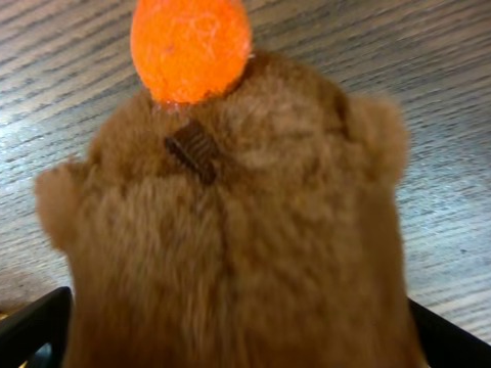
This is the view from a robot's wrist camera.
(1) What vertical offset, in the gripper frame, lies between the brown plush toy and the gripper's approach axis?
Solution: up by 3.3 centimetres
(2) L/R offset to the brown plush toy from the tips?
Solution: left by 0.2 centimetres
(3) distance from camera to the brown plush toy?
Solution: 7.4 centimetres
